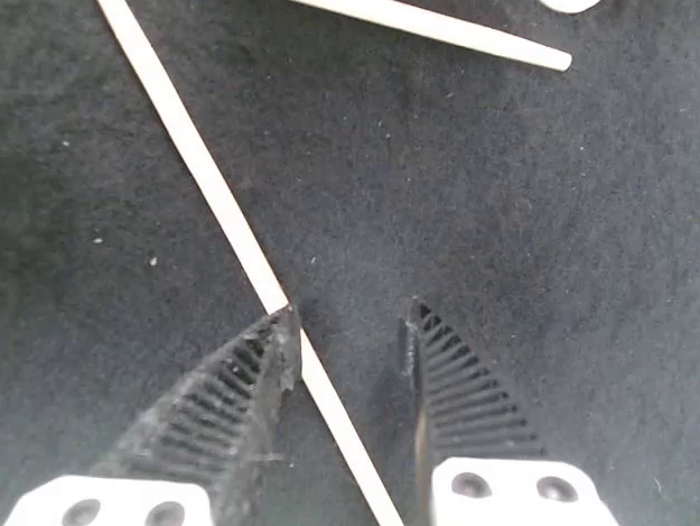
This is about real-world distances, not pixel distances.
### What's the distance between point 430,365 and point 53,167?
around 0.092 meters

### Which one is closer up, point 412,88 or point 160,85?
point 160,85

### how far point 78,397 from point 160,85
around 0.073 meters

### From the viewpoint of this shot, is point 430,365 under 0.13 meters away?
yes

